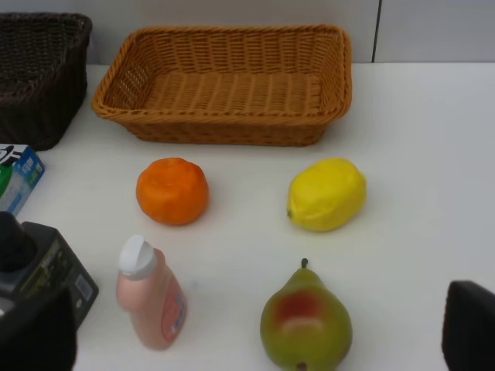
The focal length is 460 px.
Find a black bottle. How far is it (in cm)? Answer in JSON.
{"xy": [39, 263], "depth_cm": 34.7}
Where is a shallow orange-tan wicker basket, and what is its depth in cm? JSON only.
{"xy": [240, 85], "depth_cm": 63.6}
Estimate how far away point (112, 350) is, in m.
0.41
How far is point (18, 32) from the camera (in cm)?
64.7
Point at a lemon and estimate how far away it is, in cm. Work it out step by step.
Location: (327, 193)
Edges: (288, 194), (365, 194)
Apparent size = 365 - 288 = 77 px
Physical size ≈ 7.3 cm
Distance = focal length · physical size / apparent size = 460 · 7.3 / 77 = 43.6 cm
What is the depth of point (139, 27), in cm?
65.7
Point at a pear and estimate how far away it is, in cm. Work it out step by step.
Location: (305, 328)
Edges: (273, 296), (344, 356)
Apparent size = √((344 - 273)² + (356 - 296)²) = 93 px
Physical size ≈ 6.8 cm
Distance = focal length · physical size / apparent size = 460 · 6.8 / 93 = 33.6 cm
